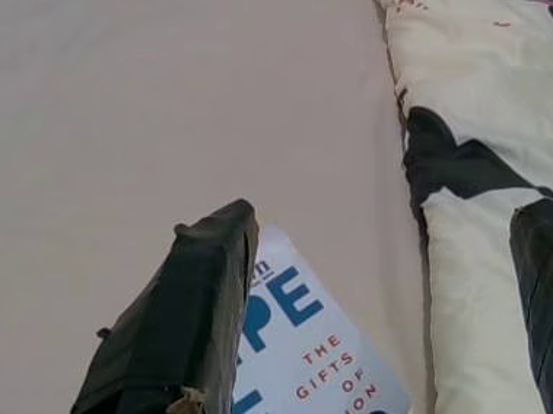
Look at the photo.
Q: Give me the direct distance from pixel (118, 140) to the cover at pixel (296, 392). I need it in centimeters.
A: Straight line: 29.7 centimeters.
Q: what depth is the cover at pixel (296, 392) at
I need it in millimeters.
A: Approximately 383 millimeters.
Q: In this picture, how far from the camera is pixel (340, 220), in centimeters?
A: Its depth is about 50.3 centimeters.
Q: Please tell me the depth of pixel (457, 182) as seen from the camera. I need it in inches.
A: Maybe 19.2 inches.
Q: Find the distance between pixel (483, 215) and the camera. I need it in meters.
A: Depth: 0.459 meters.
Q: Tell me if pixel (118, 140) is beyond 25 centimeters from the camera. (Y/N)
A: Y
